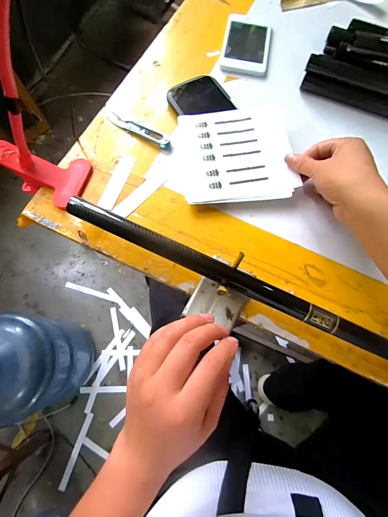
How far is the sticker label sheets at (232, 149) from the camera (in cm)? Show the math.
Edge pixels: (178, 175), (299, 175)
Real span ~ 16.0 cm
Span in the image = 299 - 178 = 121 px
Focal length ~ 260 px
Distance from the camera = focal length * real span / span in the image = 260 * 16.0 / 121 = 34.4 cm
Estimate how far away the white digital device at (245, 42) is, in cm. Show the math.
Edge pixels: (245, 16), (237, 74)
Real span ~ 9.4 cm
Span in the image = sqrt((245 - 237)**2 + (74 - 16)**2) = 59 px
Distance from the camera = focal length * real span / span in the image = 260 * 9.4 / 59 = 41.4 cm
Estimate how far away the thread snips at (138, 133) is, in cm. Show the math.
Edge pixels: (106, 114), (171, 146)
Real span ~ 10.1 cm
Span in the image = sqrt((171 - 106)**2 + (146 - 114)**2) = 72 px
Distance from the camera = focal length * real span / span in the image = 260 * 10.1 / 72 = 36.5 cm
